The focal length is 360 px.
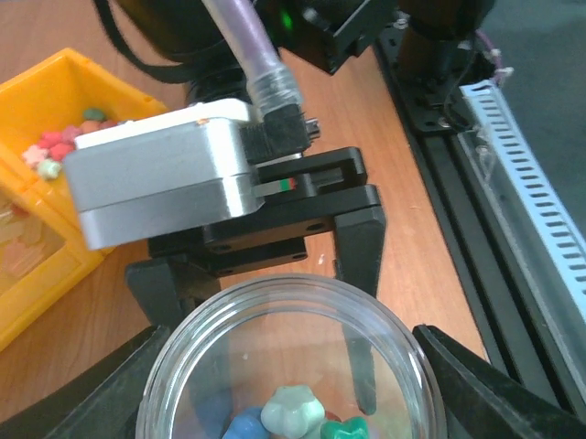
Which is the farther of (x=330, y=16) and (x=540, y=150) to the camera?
(x=540, y=150)

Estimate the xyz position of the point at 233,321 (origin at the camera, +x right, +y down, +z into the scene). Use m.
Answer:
(-0.015, 0.027, 0.098)

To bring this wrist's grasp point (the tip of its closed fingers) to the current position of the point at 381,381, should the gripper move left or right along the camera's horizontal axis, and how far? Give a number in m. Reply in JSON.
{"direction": "right", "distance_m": 0.023}

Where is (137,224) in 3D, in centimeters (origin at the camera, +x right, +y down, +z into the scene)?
(-3.5, 0.1, 8.2)

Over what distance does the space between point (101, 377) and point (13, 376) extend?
0.946 feet

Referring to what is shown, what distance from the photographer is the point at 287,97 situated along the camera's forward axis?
0.297 feet

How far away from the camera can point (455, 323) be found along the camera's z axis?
11.45 inches

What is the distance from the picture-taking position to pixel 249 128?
0.290ft

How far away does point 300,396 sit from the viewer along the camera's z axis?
0.320 feet

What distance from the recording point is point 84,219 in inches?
3.20

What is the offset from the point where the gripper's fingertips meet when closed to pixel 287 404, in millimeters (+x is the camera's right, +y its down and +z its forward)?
(-1, 15, 1)

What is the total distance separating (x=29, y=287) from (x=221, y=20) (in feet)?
0.89

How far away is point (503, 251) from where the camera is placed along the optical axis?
32.3cm

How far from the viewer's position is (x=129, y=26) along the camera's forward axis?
1.645 feet

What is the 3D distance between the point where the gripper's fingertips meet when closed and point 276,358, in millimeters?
10

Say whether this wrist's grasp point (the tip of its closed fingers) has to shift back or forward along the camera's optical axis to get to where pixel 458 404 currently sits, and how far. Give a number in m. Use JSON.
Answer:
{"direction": "back", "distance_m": 0.022}

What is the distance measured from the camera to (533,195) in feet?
1.16

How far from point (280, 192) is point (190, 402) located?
0.260 ft

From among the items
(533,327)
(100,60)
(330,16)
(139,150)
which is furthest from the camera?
(100,60)

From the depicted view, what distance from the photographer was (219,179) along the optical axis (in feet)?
0.26

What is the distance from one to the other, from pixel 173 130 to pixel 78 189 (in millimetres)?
26

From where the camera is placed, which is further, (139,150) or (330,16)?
(330,16)

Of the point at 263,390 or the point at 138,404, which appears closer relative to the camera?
the point at 138,404

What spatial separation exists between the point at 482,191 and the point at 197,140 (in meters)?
0.35

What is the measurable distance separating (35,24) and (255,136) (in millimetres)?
606

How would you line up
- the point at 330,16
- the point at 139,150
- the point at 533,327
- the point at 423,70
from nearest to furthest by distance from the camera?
the point at 139,150 → the point at 330,16 → the point at 533,327 → the point at 423,70

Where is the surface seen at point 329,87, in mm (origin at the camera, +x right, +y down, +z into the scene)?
(48, -163, 435)
